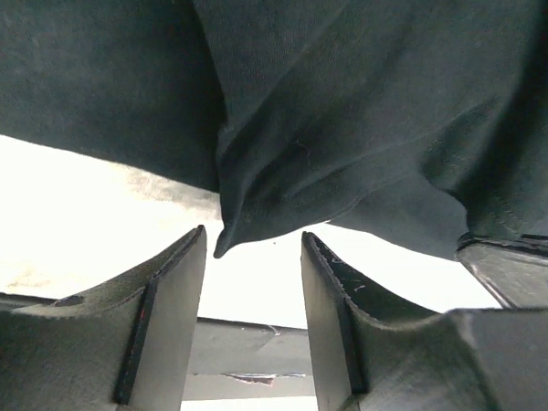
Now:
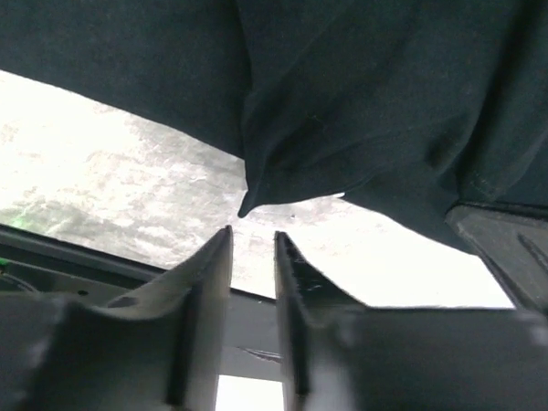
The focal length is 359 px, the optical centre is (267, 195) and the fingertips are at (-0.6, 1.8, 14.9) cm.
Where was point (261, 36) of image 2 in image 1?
[234, 60]
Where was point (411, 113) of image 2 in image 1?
[403, 131]
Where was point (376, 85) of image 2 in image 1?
[366, 104]
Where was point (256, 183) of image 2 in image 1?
[233, 221]
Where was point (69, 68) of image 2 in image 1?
out of view
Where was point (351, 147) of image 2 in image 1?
[338, 171]
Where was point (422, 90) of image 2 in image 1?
[417, 108]
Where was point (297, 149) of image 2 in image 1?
[278, 179]
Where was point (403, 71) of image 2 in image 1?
[396, 88]
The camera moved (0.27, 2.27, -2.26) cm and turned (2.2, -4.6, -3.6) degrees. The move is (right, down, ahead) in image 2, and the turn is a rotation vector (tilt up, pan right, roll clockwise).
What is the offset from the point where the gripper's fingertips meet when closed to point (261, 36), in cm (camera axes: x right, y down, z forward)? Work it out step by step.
Match in image 1: (234, 60)
Lens distortion: small
With the camera's turn undone = (234, 60) rotated by (-2.2, 4.6, 3.6) degrees = (271, 75)
Parallax in y = 75 − 36 = 39 px
Pixels from centre = 75 − 195 = -120 px
Depth = (focal length × move down − pixels from centre × move ahead) ÷ parallax = (359 × 2.27 − (-120) × (-2.26)) ÷ 39 = (814.93 − 271.2) ÷ 39 = 543.73 ÷ 39 = 13.9 cm
Right of the camera = (x − centre x) × depth ÷ focal length = (261 − 267) × 13.9 ÷ 359 = -0.2 cm
Down from the camera = (y − centre y) × depth ÷ focal length = (36 − 195) × 13.9 ÷ 359 = -6.2 cm
Offset = (right, down, depth) − fingertips = (-0.2, -6.2, 13.9) − (-0.6, 1.8, 14.9) = (0.4, -8.0, -1.0) cm
Would the fingertips close on that exact spot? no
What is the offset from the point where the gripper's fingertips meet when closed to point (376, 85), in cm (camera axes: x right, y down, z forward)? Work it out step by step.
Match in image 1: (366, 104)
Lens distortion: small
With the camera's turn undone = (366, 104) rotated by (-2.2, 4.6, 3.6) degrees = (402, 124)
Parallax in y = 124 − 85 = 39 px
Pixels from centre = 124 − 195 = -71 px
Depth = (focal length × move down − pixels from centre × move ahead) ÷ parallax = (359 × 2.27 − (-71) × (-2.26)) ÷ 39 = (814.93 − 160.46) ÷ 39 = 654.47 ÷ 39 = 16.8 cm
Right of the camera = (x − centre x) × depth ÷ focal length = (376 − 267) × 16.8 ÷ 359 = 5.1 cm
Down from the camera = (y − centre y) × depth ÷ focal length = (85 − 195) × 16.8 ÷ 359 = -5.1 cm
Offset = (right, down, depth) − fingertips = (5.1, -5.1, 16.8) − (-0.6, 1.8, 14.9) = (5.7, -6.9, 1.9) cm
Would the fingertips close on that exact spot? no
